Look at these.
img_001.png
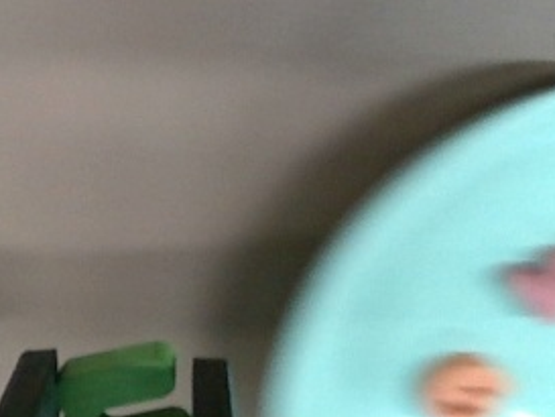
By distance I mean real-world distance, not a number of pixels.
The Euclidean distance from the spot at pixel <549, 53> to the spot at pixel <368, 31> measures 58 mm.
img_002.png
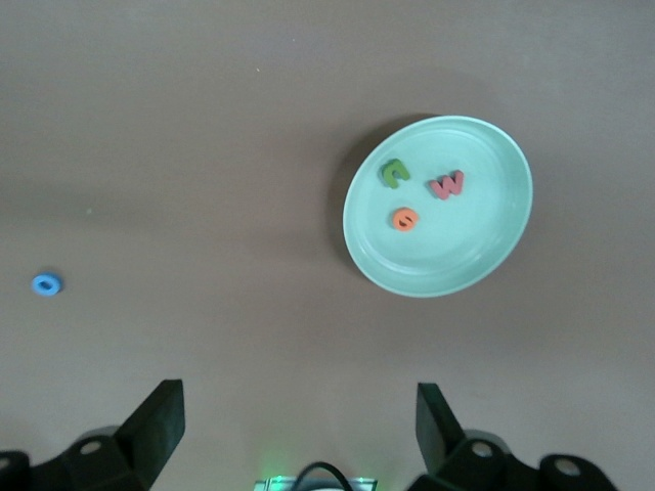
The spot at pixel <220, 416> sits 538 mm from the camera.
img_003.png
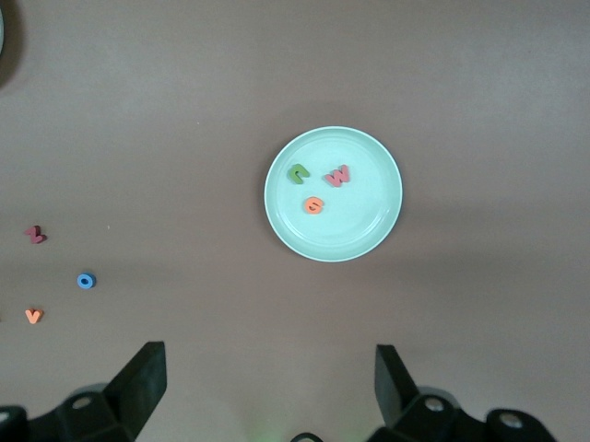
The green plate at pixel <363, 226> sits 546 mm from the camera.
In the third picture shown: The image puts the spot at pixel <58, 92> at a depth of 502 mm.
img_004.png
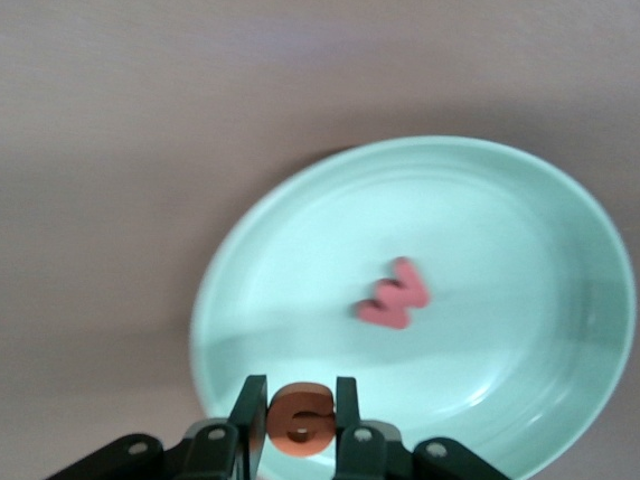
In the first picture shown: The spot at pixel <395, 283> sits 251 mm from the camera.
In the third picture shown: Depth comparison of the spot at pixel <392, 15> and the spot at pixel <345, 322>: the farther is the spot at pixel <345, 322>.
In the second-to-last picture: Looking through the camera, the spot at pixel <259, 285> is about 578 mm away.
